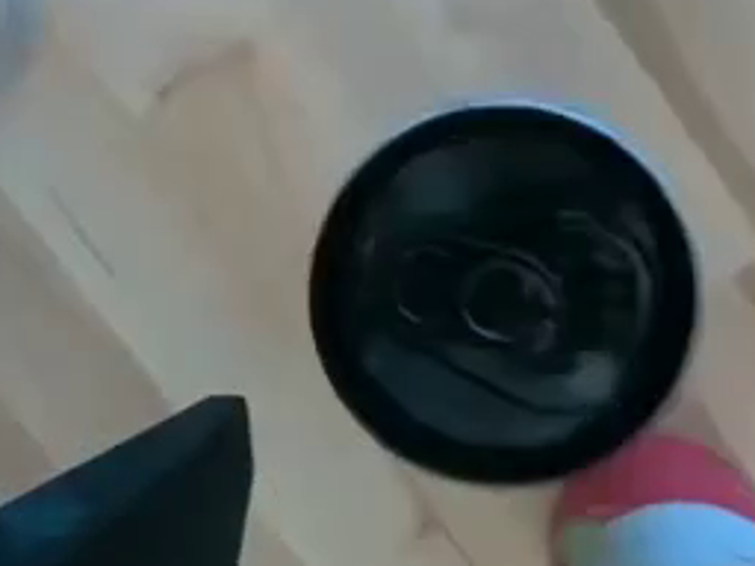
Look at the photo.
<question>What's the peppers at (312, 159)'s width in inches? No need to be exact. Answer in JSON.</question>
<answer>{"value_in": null}</answer>
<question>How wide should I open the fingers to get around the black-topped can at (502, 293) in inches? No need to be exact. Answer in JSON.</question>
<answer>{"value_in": 2}</answer>
